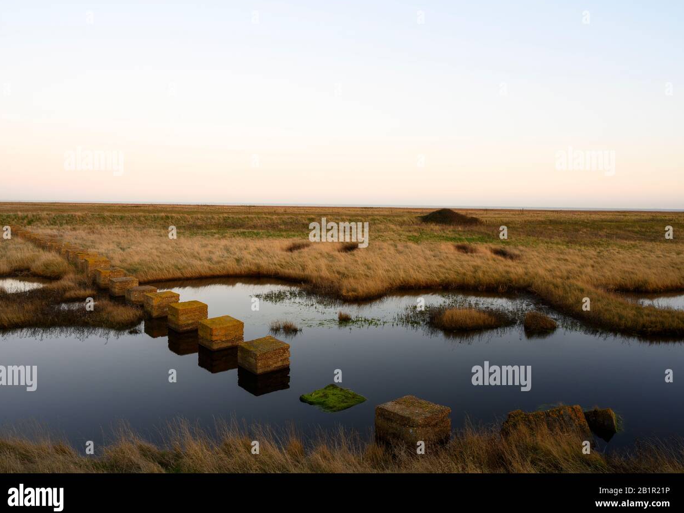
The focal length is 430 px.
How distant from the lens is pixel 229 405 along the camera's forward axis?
7693 mm

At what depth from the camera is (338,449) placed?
584cm

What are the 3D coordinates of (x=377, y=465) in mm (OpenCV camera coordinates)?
(459, 2706, 5509)

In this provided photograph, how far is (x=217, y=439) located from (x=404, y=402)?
291 centimetres

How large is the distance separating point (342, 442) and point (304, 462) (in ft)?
2.19

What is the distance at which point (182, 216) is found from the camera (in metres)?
65.7

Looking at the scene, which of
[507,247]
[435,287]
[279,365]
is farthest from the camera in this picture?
[507,247]

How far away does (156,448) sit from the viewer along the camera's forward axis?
576 centimetres

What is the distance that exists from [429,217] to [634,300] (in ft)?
157

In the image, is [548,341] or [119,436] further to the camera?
[548,341]

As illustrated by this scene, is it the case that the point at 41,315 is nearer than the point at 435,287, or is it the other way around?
the point at 41,315

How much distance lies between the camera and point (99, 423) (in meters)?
6.93

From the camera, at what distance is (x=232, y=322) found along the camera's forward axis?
35.3ft

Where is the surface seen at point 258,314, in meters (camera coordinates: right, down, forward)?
(-2.74, 1.91, 14.08)

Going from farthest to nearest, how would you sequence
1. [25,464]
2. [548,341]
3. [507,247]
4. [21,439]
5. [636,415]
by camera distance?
[507,247]
[548,341]
[636,415]
[21,439]
[25,464]

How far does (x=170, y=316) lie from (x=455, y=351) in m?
8.10

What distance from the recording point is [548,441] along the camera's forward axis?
19.0ft

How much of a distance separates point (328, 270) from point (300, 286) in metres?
2.38

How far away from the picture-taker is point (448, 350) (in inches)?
434

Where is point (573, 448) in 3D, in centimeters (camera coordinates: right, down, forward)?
(308, 256, 569)

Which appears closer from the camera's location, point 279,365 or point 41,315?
point 279,365

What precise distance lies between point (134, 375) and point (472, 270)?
1655 centimetres

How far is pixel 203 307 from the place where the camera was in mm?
12336
